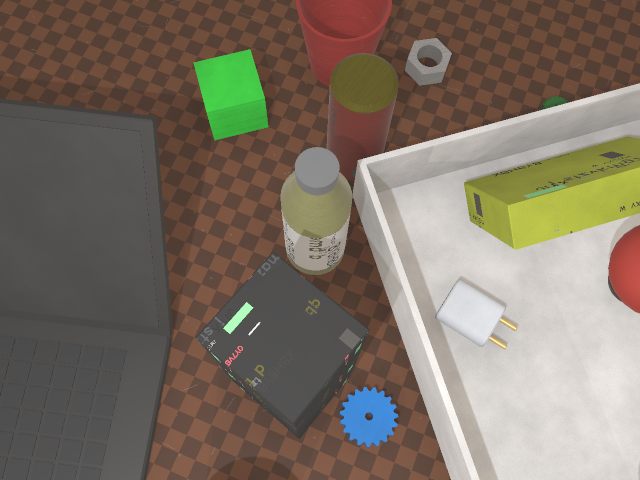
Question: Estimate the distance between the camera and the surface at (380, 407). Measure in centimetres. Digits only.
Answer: 55.3

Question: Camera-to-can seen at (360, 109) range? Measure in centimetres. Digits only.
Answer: 50.7

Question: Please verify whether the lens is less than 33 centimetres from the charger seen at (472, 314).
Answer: Nope.

